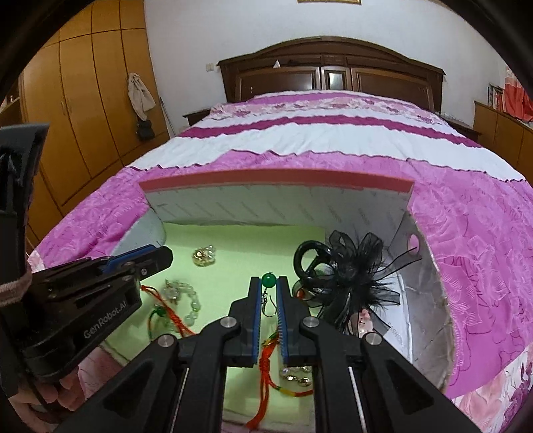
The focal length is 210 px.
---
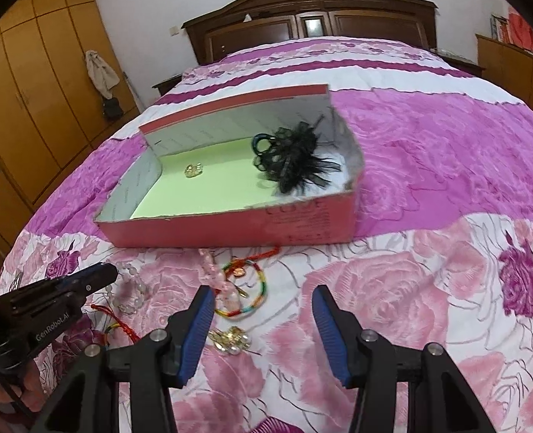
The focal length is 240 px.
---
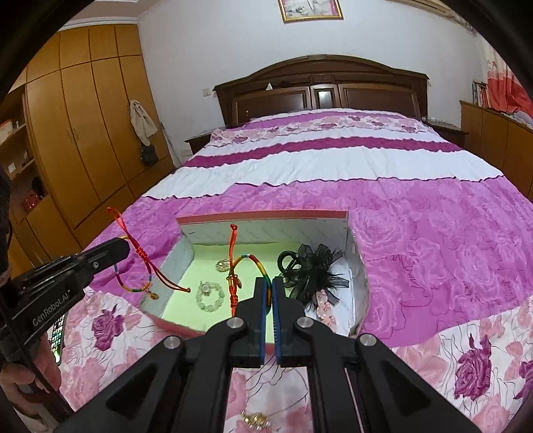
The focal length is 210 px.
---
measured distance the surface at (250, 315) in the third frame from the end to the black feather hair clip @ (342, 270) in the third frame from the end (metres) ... 0.075
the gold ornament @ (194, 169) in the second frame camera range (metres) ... 0.310
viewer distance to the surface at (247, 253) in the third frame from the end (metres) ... 0.208
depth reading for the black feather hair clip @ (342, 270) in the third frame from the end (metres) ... 0.130
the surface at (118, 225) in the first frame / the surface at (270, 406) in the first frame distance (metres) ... 0.344
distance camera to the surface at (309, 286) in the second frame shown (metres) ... 0.164
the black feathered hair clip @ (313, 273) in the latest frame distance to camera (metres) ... 0.238
